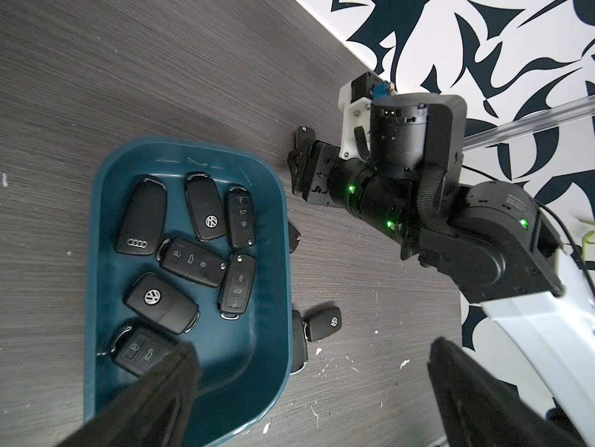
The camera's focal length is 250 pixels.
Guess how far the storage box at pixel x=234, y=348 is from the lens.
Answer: ~29.5 centimetres.
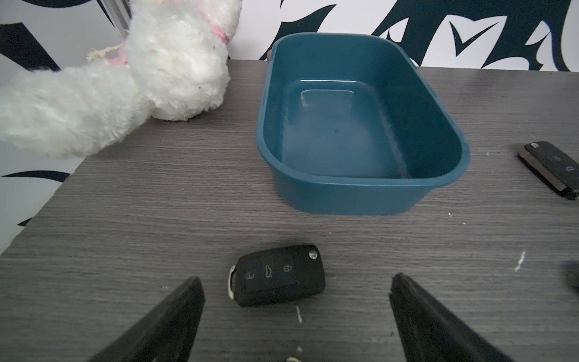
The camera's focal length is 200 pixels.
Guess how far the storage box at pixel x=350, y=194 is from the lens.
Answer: ~15.1 centimetres.
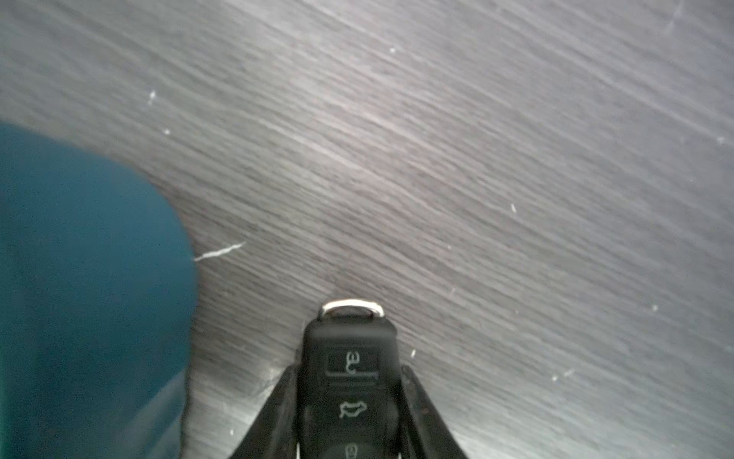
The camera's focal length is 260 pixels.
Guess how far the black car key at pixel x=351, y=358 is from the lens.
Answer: ~7.8 centimetres.
